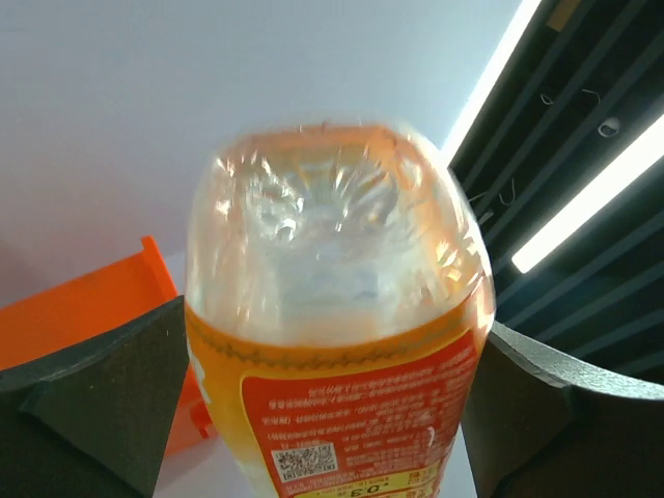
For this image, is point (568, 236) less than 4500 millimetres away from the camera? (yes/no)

Yes.

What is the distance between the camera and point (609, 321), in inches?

71.8

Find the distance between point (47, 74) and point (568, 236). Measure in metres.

2.000

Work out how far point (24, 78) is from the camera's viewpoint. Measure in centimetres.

51.6

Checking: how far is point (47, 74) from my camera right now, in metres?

0.525

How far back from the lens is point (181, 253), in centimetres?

96.4

